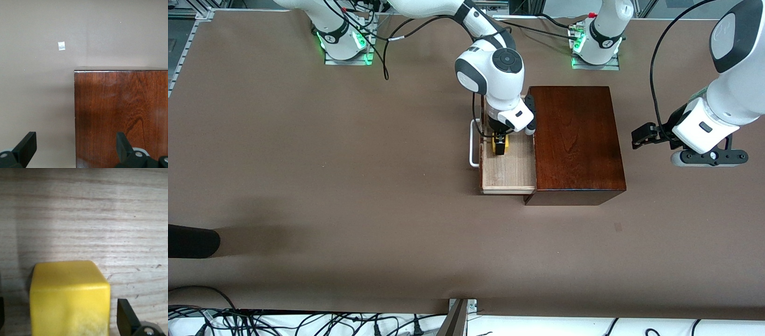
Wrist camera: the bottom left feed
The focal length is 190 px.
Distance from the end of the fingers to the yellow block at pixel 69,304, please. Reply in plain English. About 51mm from the yellow block at pixel 69,304.
